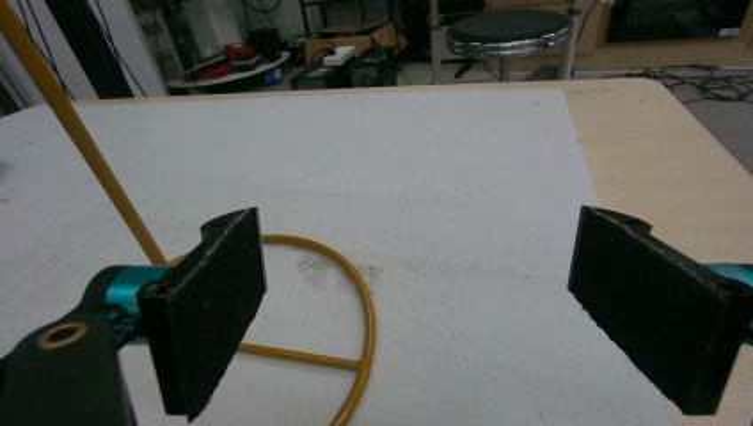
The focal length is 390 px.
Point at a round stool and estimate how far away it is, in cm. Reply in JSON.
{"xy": [508, 34], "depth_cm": 93.0}
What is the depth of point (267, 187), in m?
0.306
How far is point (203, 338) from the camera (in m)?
0.071
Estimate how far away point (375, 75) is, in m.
1.729
